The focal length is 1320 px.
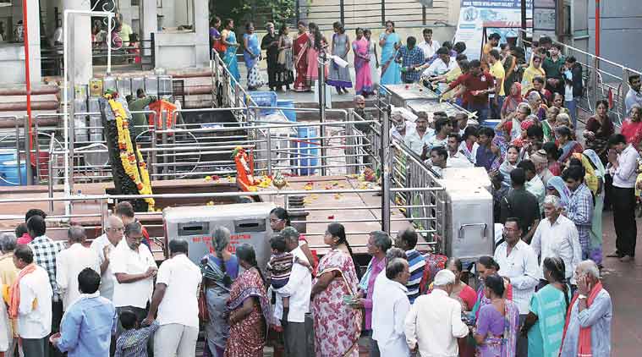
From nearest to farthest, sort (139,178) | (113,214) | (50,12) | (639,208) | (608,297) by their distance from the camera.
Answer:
(608,297), (113,214), (139,178), (639,208), (50,12)

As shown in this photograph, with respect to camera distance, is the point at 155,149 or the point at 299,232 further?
the point at 155,149

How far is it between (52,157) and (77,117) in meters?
8.23

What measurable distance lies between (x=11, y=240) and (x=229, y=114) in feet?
43.5

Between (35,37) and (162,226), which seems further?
(35,37)

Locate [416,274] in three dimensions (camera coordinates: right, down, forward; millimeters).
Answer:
(892, 896, 12289)

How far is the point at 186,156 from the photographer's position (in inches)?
861

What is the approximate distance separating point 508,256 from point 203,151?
8.69 meters

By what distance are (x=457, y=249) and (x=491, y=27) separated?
50.6 feet

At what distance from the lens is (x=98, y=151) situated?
19.0m

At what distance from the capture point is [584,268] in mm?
11164

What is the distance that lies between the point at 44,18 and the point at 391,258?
2231 centimetres

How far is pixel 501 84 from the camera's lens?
21.8 m

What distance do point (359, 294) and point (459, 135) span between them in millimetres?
5237

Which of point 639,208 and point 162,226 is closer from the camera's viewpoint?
point 162,226

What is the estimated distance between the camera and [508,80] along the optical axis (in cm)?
2238

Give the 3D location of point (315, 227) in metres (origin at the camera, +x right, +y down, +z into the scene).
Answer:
(-0.06, 0.57, 15.28)

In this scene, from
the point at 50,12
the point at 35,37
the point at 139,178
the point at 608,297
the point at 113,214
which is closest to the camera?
the point at 608,297

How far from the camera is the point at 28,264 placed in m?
12.0

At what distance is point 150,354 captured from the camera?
40.3 ft

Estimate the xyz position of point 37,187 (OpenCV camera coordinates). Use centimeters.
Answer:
(-386, 12, 1795)

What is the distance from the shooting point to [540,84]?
20.6m

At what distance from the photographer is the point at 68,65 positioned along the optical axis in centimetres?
1482
